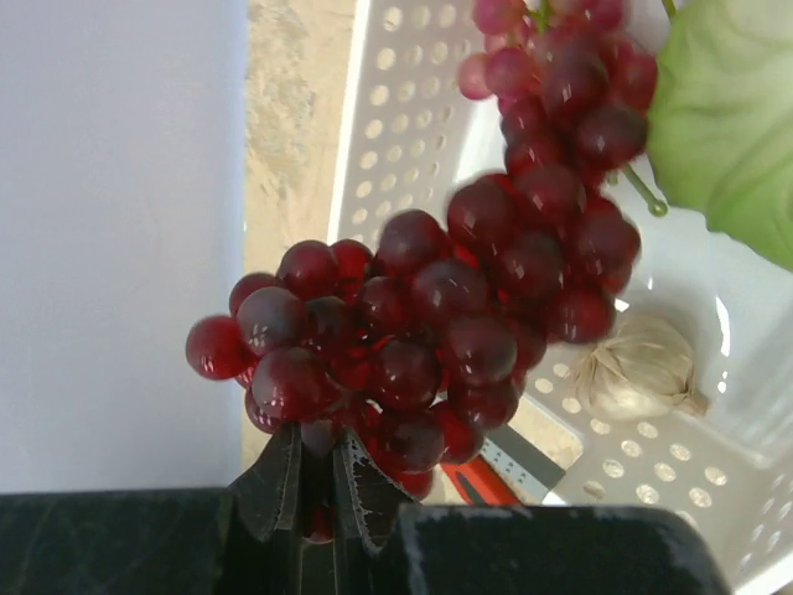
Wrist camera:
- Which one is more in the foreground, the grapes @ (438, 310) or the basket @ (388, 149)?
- The grapes.
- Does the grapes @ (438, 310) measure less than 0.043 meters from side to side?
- Yes.
